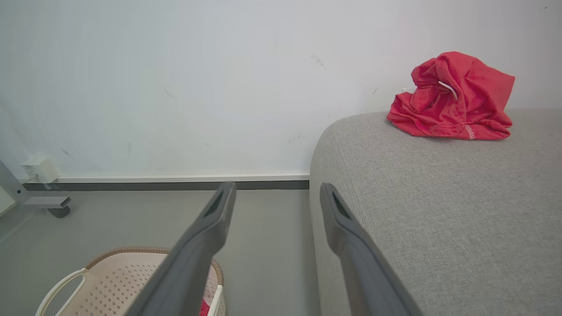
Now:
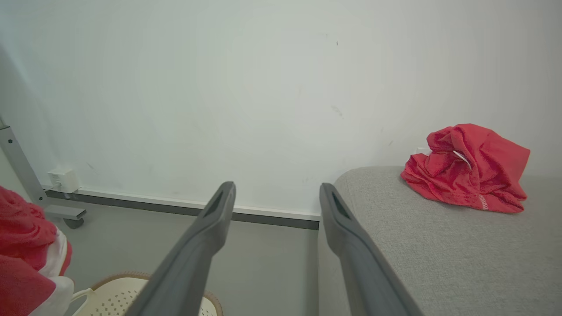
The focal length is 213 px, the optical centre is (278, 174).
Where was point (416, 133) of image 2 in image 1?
[399, 75]
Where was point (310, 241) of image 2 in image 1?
[302, 202]
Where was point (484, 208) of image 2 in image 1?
[471, 137]
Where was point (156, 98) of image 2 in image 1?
[120, 66]
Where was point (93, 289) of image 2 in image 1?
[87, 268]
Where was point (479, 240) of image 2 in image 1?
[467, 167]
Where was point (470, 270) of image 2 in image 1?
[460, 194]
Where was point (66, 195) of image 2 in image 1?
[47, 185]
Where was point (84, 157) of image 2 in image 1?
[55, 143]
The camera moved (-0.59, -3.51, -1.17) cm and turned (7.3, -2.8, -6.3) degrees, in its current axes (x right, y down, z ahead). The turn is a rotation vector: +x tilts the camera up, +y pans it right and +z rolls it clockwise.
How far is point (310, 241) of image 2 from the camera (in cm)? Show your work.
In image 1: (302, 202)
Lens distortion: small
Without the rotation = (302, 202) rotated by (-7.3, 2.8, 6.3) degrees = (309, 234)
Shift in y = 234 - 241 = -7 px, too small to triangulate
Estimated depth ≈ 74.2 cm
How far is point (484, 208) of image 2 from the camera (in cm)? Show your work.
In image 1: (471, 137)
Lens distortion: too large to triangulate
Estimated depth ≈ 30.0 cm
